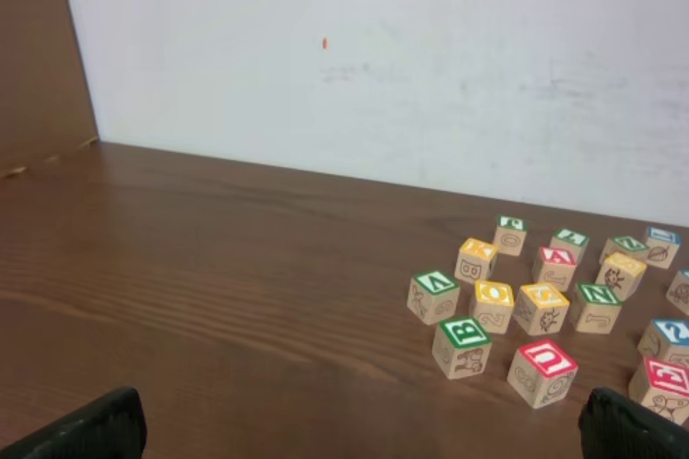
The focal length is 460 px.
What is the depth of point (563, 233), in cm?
46.5
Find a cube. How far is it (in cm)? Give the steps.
Pixel: (542, 374)
Opposite edges: (518, 349), (564, 395)
Apparent span = sqrt((564 - 518)^2 + (395 - 349)^2) = 65 px
Real span ≈ 4.5 cm
Depth = focal length * real span / apparent span = 460 * 4.5 / 65 = 31.8 cm
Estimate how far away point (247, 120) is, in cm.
62.7
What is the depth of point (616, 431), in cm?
8.3
